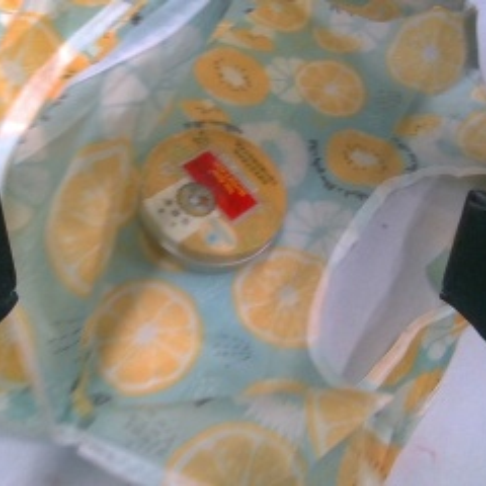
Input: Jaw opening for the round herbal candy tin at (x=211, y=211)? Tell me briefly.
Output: Around 67 millimeters across.
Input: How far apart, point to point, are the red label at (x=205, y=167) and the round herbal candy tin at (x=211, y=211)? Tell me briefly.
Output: Somewhere around 25 millimeters.
